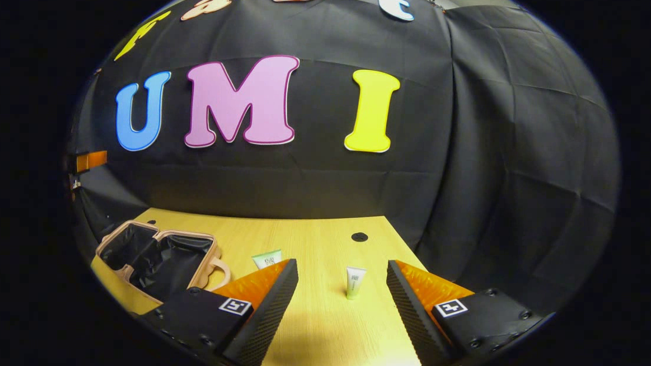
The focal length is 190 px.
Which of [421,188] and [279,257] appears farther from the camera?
[421,188]

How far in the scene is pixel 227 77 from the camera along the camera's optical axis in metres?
0.407

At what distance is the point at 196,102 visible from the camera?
1.362ft

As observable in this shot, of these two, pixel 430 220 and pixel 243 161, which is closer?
pixel 243 161

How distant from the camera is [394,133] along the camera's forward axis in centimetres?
57.6

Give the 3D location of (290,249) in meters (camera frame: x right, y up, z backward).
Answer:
(-0.105, -0.220, -0.509)

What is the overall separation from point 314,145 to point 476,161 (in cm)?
60.5

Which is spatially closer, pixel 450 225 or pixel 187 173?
pixel 187 173

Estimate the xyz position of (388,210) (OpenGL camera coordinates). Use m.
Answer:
(0.246, -0.124, -0.702)

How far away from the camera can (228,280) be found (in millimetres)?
326

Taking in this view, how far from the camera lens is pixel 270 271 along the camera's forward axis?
124mm

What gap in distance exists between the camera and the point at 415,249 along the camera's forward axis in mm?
817

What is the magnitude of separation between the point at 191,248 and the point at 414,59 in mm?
1018

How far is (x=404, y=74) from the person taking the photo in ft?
1.637

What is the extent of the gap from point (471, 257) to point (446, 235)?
0.174 m

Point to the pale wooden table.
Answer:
(316, 340)

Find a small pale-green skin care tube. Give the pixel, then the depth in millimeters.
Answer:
[356,281], 299 millimeters

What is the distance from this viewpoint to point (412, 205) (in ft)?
2.330

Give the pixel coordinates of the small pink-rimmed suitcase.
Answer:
(157, 259)

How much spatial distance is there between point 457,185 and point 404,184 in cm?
23.3
